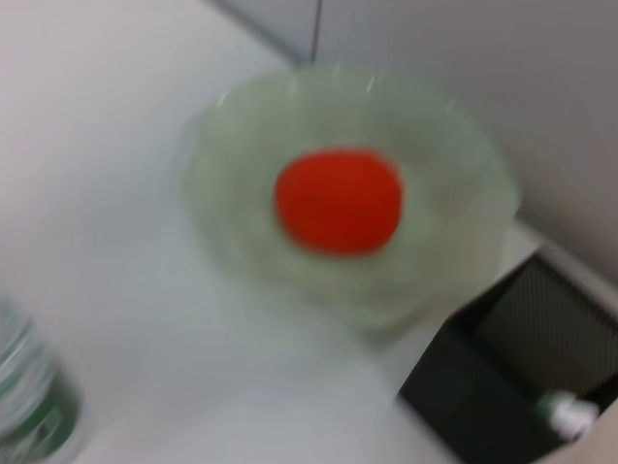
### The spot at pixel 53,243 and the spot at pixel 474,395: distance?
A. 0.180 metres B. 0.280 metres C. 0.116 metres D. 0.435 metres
B

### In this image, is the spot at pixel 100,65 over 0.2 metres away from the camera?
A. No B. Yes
B

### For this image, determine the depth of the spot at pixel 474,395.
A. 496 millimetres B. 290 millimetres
B

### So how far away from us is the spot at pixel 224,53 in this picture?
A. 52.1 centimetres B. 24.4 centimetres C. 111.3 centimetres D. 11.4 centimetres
A

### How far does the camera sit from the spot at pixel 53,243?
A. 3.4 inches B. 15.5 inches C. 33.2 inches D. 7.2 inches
B

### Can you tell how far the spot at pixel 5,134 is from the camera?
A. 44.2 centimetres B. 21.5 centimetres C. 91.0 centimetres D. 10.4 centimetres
A

